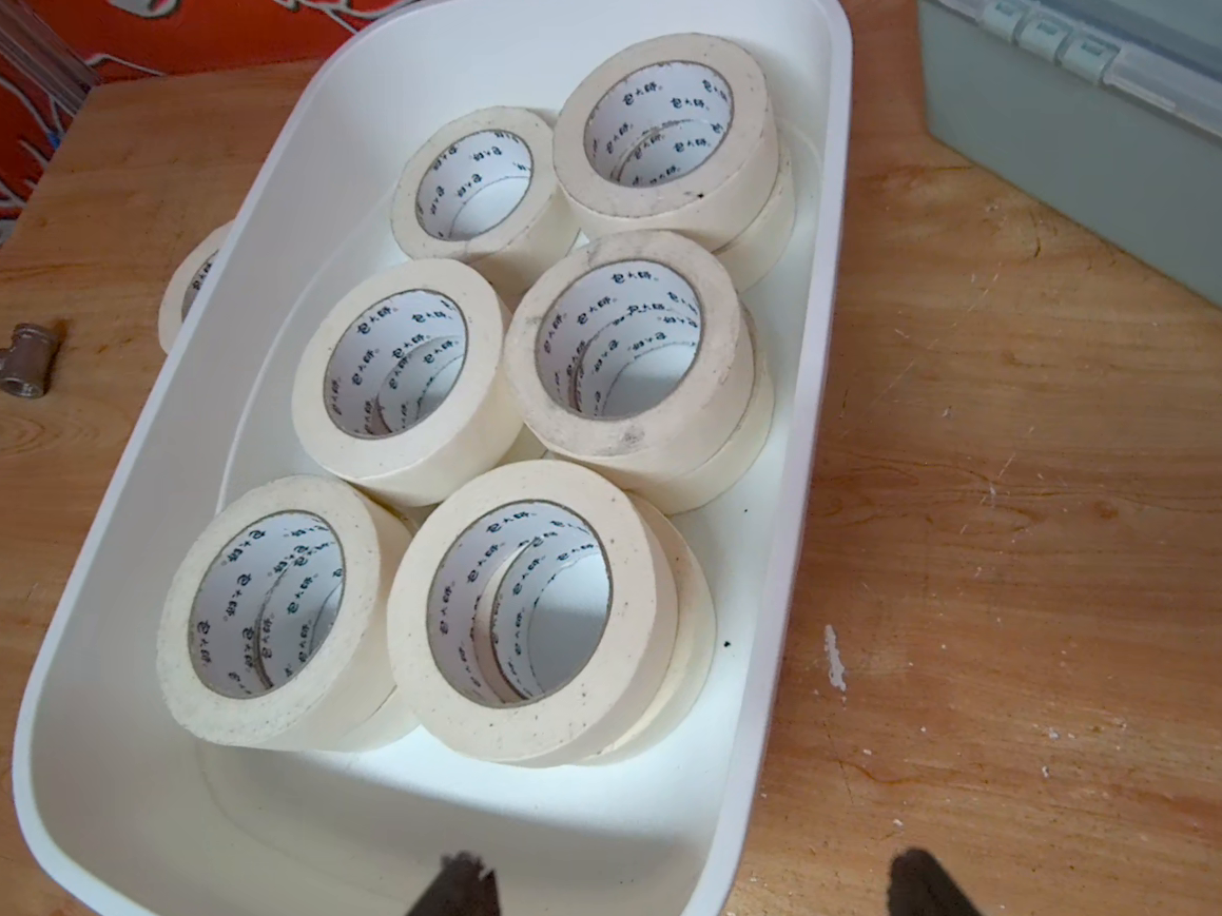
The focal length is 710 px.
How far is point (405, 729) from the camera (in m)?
0.345
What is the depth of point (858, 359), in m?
0.377
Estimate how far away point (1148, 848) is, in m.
0.270
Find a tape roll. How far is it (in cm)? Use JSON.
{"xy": [275, 650], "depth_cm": 36.0}
